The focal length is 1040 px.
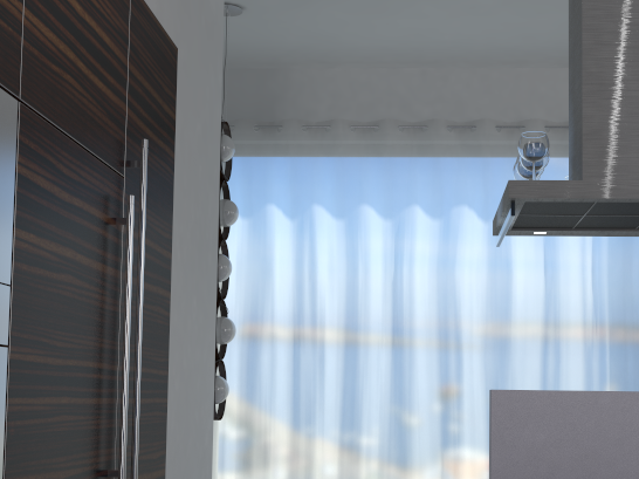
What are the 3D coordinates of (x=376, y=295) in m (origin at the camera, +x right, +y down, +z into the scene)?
(0.38, 0.37, 6.83)

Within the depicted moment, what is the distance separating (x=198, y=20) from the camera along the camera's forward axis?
443 centimetres

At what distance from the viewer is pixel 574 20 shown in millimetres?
4251

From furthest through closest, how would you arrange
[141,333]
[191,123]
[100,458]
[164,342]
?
[191,123] > [164,342] > [141,333] > [100,458]

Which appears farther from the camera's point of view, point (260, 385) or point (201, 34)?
point (260, 385)

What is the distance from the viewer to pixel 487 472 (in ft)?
21.4

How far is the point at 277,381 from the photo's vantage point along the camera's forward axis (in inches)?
269

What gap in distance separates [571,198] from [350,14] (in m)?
2.65

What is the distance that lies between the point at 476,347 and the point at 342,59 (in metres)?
2.10

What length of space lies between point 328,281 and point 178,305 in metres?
2.90

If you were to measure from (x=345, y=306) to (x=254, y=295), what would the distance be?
615 millimetres

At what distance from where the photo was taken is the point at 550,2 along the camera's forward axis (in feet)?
19.4

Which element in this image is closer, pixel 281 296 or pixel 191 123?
pixel 191 123

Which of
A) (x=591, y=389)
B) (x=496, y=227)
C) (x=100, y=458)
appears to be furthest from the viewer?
(x=591, y=389)

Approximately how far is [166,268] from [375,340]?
11.0 feet

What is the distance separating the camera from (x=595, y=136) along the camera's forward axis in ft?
13.0

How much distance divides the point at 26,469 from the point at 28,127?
2.51 ft

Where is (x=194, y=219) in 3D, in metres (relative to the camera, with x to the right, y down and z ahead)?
(-0.51, -0.08, 4.34)

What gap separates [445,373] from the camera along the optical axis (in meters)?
6.70

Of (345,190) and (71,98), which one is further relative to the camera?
(345,190)

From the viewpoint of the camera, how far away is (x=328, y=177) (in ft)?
22.9

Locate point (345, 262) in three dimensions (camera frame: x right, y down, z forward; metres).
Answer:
(0.18, 0.16, 6.86)

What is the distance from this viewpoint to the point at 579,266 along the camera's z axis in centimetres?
671
